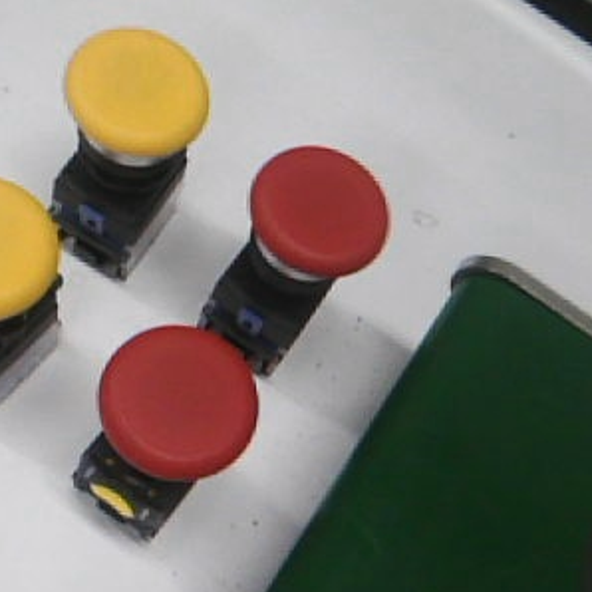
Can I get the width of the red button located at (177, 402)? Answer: 3.7cm
